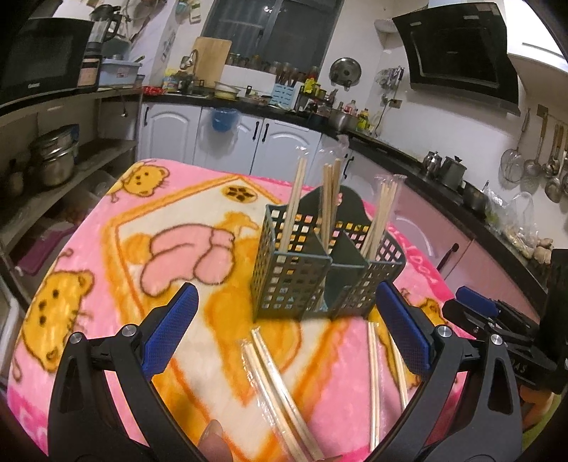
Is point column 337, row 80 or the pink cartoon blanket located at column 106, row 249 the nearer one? The pink cartoon blanket located at column 106, row 249.
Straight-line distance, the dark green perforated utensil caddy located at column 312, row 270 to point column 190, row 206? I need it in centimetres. 31.2 cm.
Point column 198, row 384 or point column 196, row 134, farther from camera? Point column 196, row 134.
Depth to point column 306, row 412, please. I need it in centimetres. 16.2 cm.
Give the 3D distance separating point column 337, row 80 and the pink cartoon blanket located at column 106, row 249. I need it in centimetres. 210.1 cm.
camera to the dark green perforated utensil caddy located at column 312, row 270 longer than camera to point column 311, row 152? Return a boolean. False
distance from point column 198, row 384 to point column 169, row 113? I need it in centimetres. 145.9 cm.
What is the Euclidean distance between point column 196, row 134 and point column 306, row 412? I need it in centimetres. 146.7 cm.
